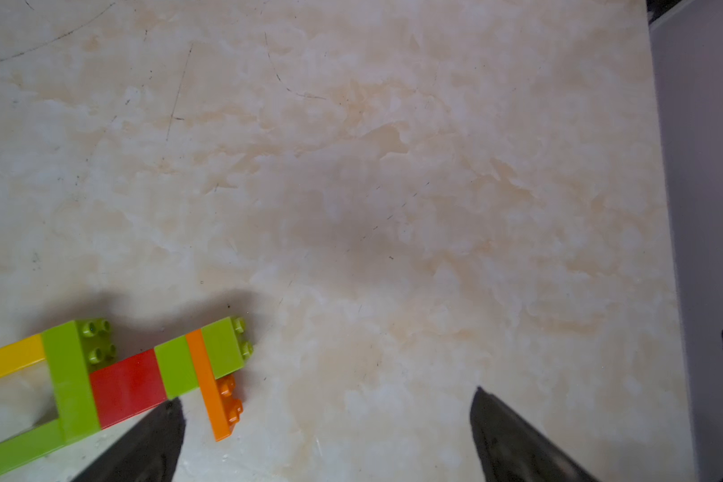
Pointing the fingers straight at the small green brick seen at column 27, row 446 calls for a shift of 17.3 centimetres to the left and 8.8 centimetres down.
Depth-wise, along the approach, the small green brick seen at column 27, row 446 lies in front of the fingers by 4.2 centimetres.
